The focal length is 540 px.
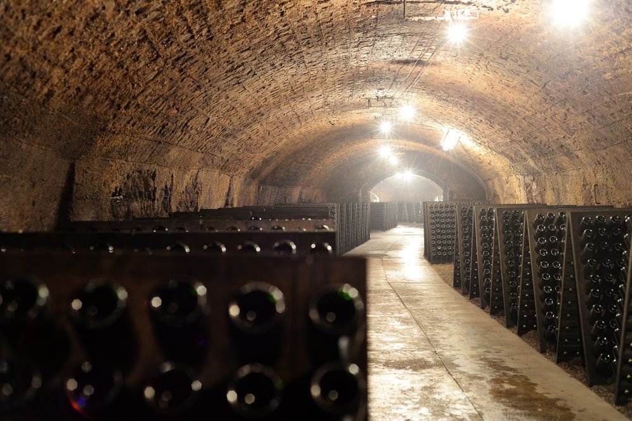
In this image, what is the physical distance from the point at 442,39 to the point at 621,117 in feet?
7.49

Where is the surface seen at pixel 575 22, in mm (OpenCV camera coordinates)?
(2356, -1708, 4926)

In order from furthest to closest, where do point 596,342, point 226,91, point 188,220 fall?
1. point 226,91
2. point 188,220
3. point 596,342

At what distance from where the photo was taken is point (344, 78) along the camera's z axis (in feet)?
27.3

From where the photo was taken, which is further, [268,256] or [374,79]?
[374,79]

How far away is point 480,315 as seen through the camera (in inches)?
250

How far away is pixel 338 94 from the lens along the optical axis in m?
9.50

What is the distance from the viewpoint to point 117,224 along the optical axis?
4.45 meters

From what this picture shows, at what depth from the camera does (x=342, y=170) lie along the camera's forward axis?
20.5 metres

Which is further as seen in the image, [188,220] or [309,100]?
[309,100]

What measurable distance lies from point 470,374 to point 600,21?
324 cm

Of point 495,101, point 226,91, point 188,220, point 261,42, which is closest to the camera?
point 188,220

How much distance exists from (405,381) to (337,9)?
3.43m

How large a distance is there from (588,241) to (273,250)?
2.55 m

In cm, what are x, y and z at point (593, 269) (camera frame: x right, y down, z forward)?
(206, 44, 404)

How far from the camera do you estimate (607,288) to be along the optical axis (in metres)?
4.02

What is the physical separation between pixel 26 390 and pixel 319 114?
9.66 m

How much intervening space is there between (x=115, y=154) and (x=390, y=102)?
5969mm

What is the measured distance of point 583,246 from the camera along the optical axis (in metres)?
4.11

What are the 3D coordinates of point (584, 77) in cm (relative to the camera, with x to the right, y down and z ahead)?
(296, -147, 599)

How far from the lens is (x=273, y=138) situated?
11.1 meters

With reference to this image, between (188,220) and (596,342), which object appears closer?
(596,342)

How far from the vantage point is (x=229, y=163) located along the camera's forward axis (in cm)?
1061
